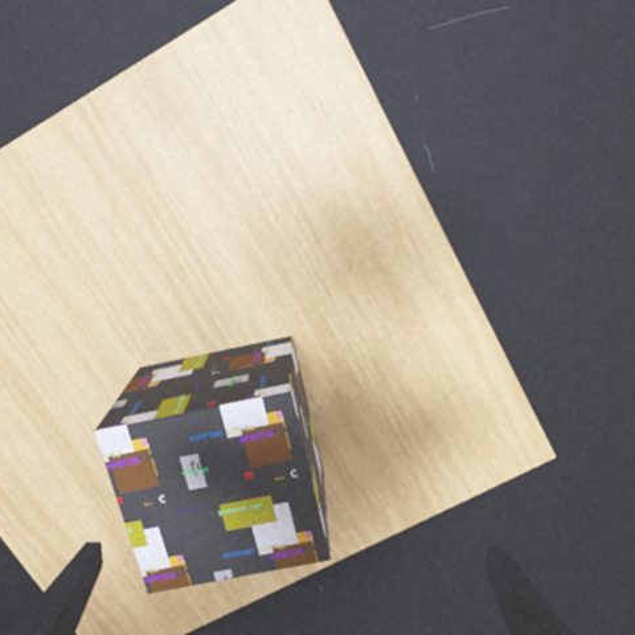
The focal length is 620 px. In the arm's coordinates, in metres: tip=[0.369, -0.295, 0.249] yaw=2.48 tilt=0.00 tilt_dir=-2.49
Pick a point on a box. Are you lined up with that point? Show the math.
Box: pixel (217, 466)
Going straight down, the gripper lands at: (295, 323)
Gap right in the image ≈ -0.035 m
Gap up in the image ≈ -0.043 m
Image right, in the arm's axes = (cos(yaw), sin(yaw)) = (cos(2.48), sin(2.48)) = (-0.789, 0.614)
Image up, in the arm's axes = (-sin(yaw), cos(yaw)) = (-0.614, -0.789)
Move = gap right × image right + gap up × image up = -0.035 × (-0.789, 0.614) + (-0.043) × (-0.614, -0.789) = (0.054, 0.012) m
New position = tip + move = (0.369, -0.295) + (0.054, 0.012) = (0.423, -0.283) m
Distance to move = √(0.054² + 0.012²) = 0.055 m
Lined up (within 0.02 m)? 0.055 ≥ 0.02, so no
